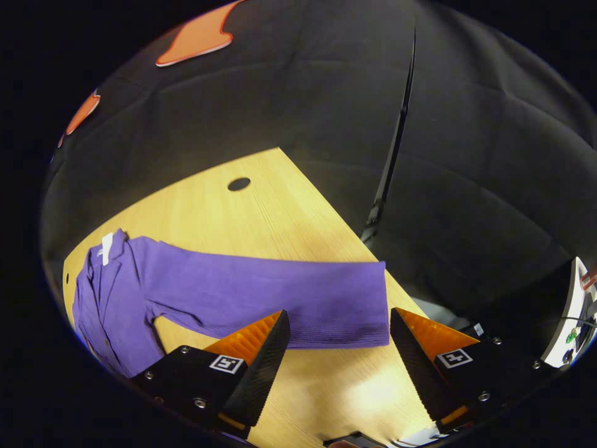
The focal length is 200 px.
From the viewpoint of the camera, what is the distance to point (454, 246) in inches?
23.01

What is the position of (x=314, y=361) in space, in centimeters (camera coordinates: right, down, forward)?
(1.0, 16.3, 16.3)

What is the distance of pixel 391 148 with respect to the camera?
0.57 metres

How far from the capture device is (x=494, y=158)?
1.107 ft

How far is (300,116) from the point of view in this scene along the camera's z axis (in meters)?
0.46

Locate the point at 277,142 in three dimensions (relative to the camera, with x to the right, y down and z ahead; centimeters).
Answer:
(-6.6, -25.7, 51.5)

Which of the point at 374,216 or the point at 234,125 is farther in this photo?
the point at 374,216

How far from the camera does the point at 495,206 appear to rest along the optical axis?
391 millimetres

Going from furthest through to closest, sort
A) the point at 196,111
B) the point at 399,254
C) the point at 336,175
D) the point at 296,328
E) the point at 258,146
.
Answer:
the point at 399,254 → the point at 336,175 → the point at 258,146 → the point at 196,111 → the point at 296,328

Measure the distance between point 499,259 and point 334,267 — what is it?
2.266 feet

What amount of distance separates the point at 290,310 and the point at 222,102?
0.47 m

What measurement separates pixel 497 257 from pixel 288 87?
0.90m

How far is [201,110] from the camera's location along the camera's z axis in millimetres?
342

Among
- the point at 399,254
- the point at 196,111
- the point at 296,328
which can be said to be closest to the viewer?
the point at 296,328

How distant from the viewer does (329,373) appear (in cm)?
15.0

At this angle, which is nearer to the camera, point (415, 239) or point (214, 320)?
point (214, 320)

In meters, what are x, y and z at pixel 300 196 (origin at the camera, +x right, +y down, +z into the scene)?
(0.003, -0.057, 0.367)

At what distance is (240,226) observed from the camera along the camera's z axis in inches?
12.83

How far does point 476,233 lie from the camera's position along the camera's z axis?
1.603 ft

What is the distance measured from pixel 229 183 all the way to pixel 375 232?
728 mm

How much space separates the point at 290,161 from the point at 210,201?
0.22 meters

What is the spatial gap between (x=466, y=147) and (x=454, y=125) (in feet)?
0.29

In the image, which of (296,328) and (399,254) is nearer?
(296,328)
